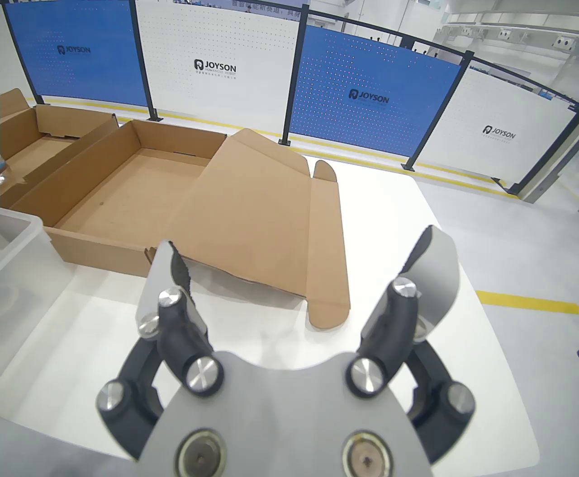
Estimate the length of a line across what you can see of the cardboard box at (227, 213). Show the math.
Physical size ≈ 48.2 cm
Endpoints: (59, 169), (343, 244)
Size in pixels = √((343 - 59)² + (244 - 169)²) = 294 px
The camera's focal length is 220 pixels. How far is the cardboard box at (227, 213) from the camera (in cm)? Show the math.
Distance = focal length · physical size / size in pixels = 220 · 48.2 / 294 = 36.1 cm
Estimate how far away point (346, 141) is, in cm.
243.7
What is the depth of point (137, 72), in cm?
205.8
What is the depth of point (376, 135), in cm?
233.2
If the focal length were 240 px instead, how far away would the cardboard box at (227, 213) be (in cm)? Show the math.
Distance = focal length · physical size / size in pixels = 240 · 48.2 / 294 = 39.3 cm
